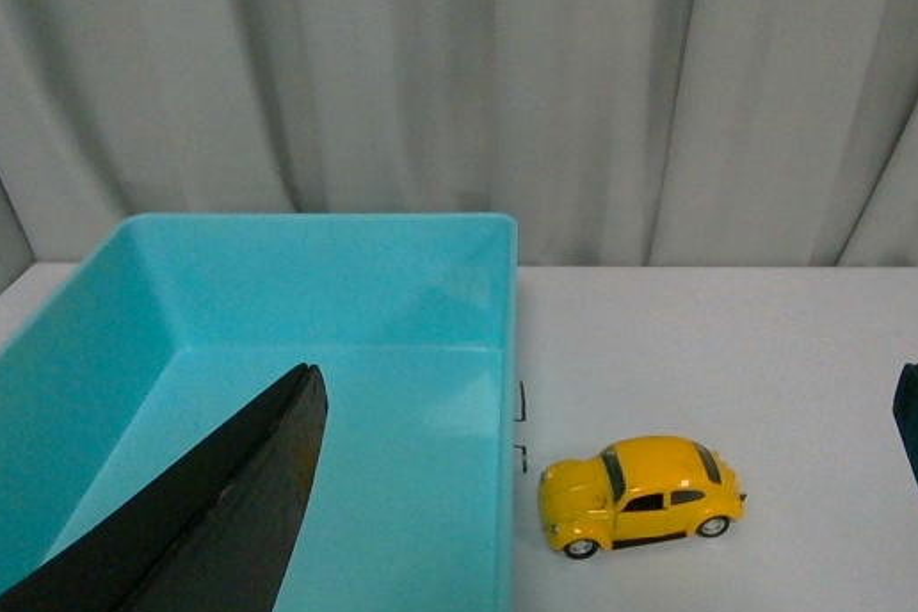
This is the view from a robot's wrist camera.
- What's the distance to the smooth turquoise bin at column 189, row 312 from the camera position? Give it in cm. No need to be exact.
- 47 centimeters or so.
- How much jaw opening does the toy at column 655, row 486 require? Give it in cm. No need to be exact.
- I'd estimate 5 centimeters.
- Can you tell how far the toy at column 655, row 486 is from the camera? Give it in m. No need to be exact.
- About 0.35 meters.
